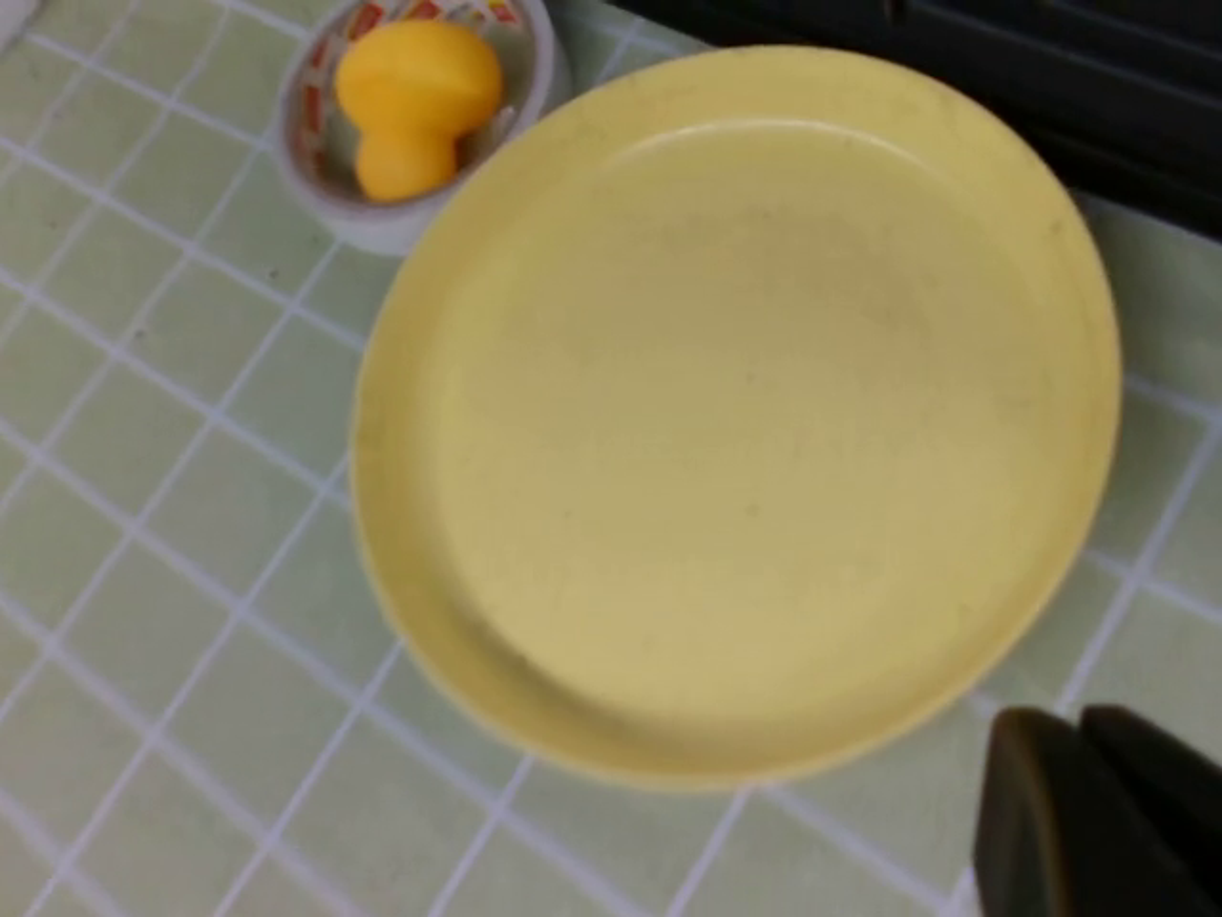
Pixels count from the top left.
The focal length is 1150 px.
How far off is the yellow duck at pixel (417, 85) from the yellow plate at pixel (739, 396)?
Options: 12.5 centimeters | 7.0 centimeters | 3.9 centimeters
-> 12.5 centimeters
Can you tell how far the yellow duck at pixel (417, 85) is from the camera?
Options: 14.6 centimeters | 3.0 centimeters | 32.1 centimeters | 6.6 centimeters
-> 32.1 centimeters
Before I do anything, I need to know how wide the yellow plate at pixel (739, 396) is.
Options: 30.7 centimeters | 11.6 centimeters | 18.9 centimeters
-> 18.9 centimeters
